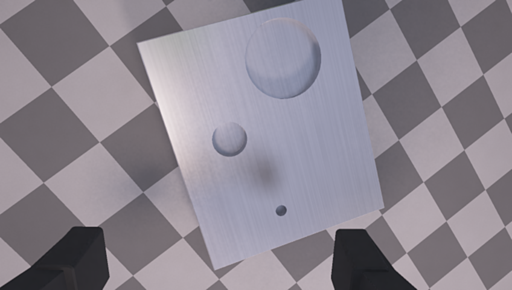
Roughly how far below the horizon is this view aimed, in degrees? ~75°
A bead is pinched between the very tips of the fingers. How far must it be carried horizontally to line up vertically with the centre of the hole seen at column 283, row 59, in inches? ~3.2 inches
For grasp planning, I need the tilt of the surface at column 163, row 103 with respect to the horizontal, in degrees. ~0°
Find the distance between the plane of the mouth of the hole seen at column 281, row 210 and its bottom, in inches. ~0.2 inches
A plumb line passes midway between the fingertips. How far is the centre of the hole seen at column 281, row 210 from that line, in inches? ~1.4 inches
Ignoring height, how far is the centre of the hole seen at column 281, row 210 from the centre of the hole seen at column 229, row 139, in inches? ~1.8 inches
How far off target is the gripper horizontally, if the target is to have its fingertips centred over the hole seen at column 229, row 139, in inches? ~1.4 inches
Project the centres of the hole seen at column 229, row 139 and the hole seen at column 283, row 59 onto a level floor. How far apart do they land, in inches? ~1.9 inches
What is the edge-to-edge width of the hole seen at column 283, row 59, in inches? ~1.5 inches
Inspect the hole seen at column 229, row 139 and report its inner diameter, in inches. ~0.7 inches
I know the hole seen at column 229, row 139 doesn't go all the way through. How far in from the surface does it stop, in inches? ~0.3 inches
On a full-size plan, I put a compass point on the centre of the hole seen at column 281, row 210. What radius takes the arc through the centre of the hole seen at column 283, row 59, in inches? ~3.0 inches
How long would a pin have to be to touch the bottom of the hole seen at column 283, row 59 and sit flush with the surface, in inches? ~0.2 inches
